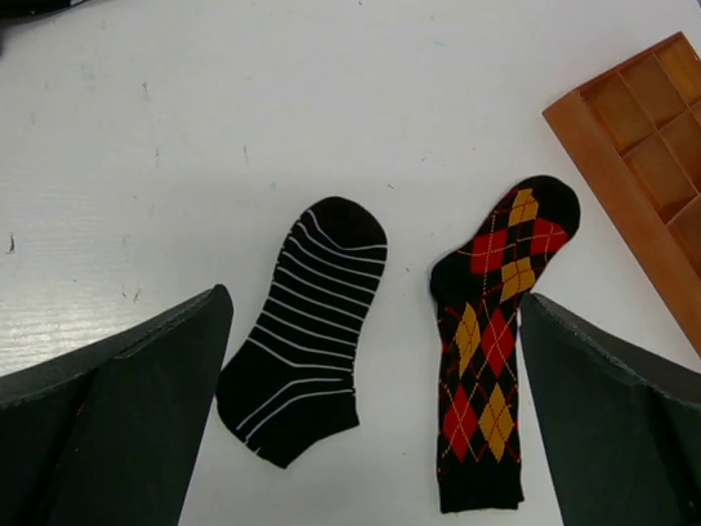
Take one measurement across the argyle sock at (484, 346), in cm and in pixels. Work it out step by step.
Actual size: about 29.1 cm
Edges: (451, 511), (518, 184)
Size in the image = sqrt((518 - 451)^2 + (511 - 184)^2) = 334 px
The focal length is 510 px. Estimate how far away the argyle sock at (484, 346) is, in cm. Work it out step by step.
Depth = focal length * actual size / size in the image = 510 * 29.1 / 334 = 44.4 cm
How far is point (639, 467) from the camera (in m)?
0.077
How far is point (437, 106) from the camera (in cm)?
49.7
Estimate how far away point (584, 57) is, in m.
0.624
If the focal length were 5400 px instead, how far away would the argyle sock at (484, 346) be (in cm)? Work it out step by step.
Depth = focal length * actual size / size in the image = 5400 * 29.1 / 334 = 470.5 cm
